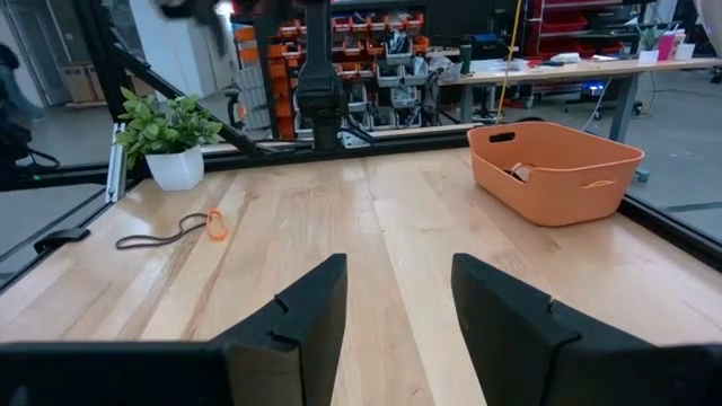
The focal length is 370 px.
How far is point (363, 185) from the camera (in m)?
0.59
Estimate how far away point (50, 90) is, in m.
4.57
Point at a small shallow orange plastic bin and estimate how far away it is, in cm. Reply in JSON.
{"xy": [570, 193], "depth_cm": 40.4}
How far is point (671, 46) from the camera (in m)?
2.26
